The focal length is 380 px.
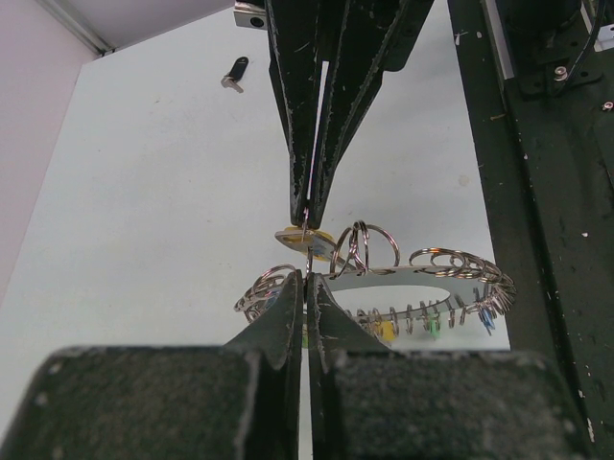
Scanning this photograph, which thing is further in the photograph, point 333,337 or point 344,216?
point 344,216

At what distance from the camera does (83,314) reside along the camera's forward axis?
515 millimetres

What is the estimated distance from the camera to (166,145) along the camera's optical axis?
583mm

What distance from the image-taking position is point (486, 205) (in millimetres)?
370

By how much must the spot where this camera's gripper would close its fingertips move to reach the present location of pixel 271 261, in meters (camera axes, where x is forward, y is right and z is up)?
(0.285, -0.044, -0.015)

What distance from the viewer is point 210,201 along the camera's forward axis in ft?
1.655

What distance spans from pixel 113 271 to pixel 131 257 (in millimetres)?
34

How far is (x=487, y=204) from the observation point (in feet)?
1.214

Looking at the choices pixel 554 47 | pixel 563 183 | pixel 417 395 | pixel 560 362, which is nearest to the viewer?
pixel 417 395

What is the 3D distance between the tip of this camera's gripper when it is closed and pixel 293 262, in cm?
27.5

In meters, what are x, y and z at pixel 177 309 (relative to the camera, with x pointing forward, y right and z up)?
(0.459, -0.162, -0.094)

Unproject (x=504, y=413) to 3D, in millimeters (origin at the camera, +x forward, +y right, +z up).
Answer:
(31, 16, -15)

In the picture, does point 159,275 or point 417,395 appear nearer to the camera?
point 417,395

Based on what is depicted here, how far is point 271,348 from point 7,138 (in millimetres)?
766

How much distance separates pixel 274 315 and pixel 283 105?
0.083 metres

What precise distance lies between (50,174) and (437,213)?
0.672 m

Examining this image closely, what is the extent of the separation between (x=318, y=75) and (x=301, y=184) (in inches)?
1.58

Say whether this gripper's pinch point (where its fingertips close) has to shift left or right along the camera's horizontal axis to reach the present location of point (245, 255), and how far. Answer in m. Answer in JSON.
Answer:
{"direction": "left", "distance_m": 0.076}

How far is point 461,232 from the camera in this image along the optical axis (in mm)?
366

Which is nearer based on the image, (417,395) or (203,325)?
(417,395)

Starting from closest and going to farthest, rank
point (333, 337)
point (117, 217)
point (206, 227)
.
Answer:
point (333, 337)
point (206, 227)
point (117, 217)

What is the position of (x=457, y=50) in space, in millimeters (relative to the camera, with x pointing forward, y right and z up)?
(448, 177, 221)

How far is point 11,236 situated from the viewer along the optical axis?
24.02 inches

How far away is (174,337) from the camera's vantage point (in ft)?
1.461

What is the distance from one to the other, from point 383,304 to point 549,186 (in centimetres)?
19.1

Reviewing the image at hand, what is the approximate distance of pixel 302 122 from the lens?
5.29 inches

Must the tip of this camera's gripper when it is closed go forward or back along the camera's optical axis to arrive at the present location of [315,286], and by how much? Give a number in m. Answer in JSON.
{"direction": "back", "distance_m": 0.028}
